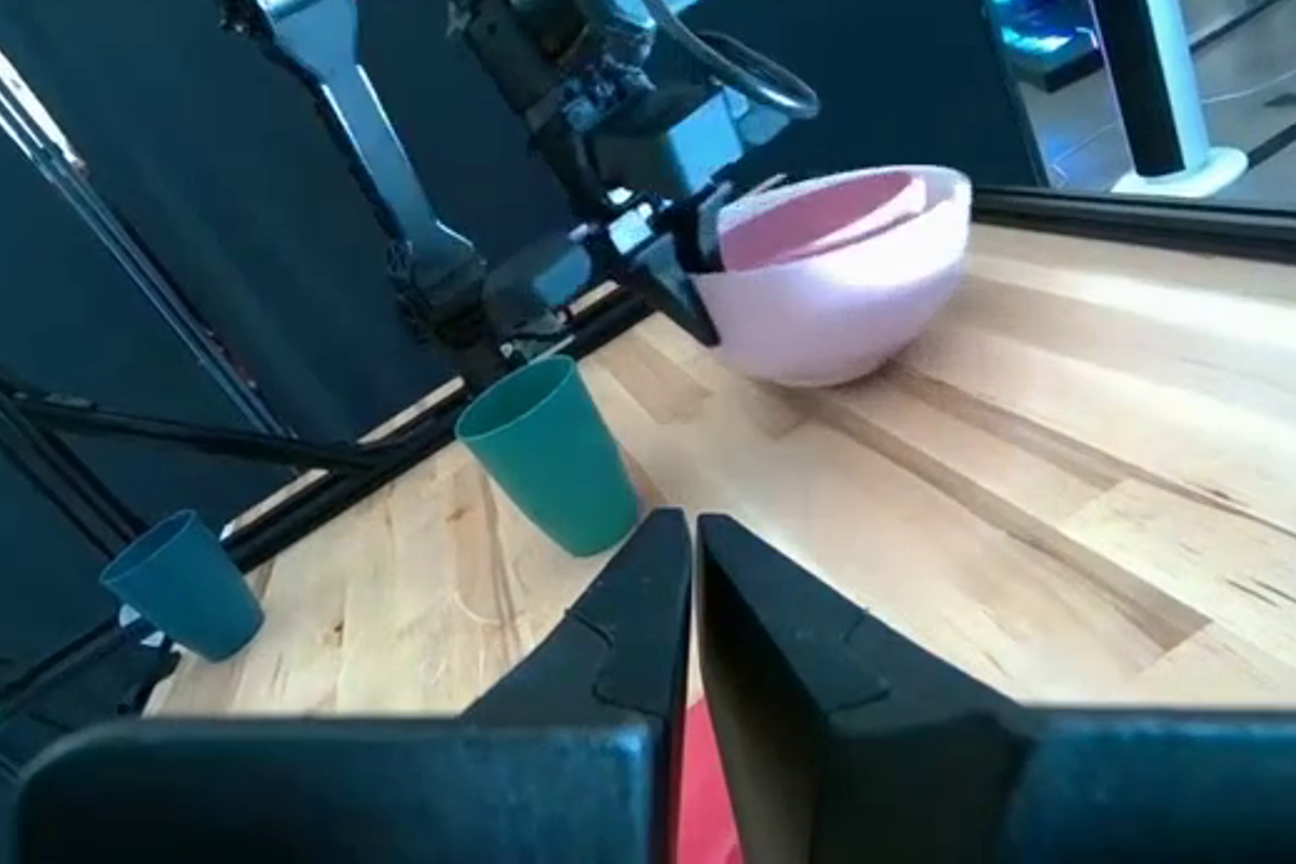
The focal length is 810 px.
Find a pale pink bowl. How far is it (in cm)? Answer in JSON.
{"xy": [832, 263], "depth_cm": 42.2}
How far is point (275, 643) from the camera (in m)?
0.616
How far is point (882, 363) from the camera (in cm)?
49.2
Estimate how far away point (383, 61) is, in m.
1.636
